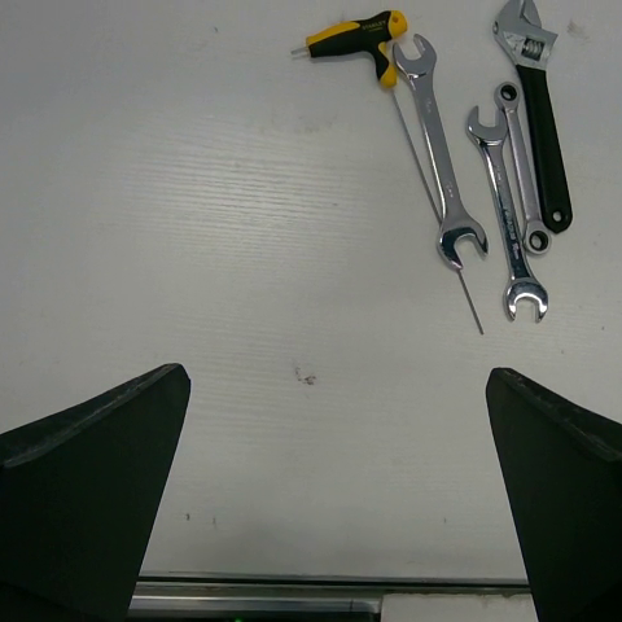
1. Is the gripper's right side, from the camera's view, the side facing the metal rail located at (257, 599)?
No
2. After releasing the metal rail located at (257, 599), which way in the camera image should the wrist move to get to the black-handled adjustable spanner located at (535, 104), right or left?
Right
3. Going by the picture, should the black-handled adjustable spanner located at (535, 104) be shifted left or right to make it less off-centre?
Left
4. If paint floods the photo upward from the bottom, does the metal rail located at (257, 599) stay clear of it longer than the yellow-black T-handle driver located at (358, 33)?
No
